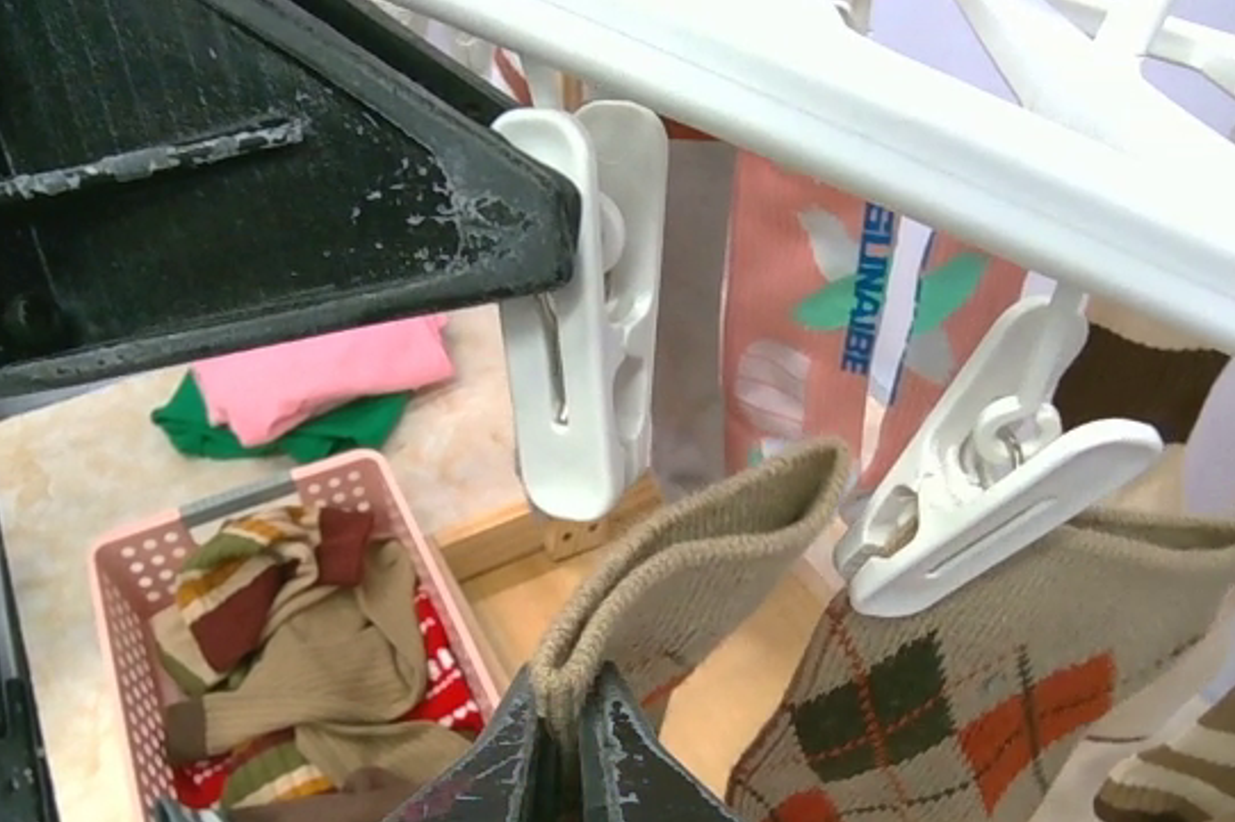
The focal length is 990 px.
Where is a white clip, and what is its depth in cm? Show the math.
Position in the image: (577, 333)
Endpoints: (580, 111), (594, 520)
Apparent span = sqrt((594 - 580)**2 + (520 - 111)**2) = 409 px
Actual span ~ 5.3 cm
Depth = focal length * actual span / apparent span = 990 * 5.3 / 409 = 12.8 cm
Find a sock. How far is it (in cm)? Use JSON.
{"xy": [901, 766], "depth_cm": 23.0}
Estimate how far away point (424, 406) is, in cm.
87.1
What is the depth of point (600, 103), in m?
0.122
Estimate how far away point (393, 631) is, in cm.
66.5
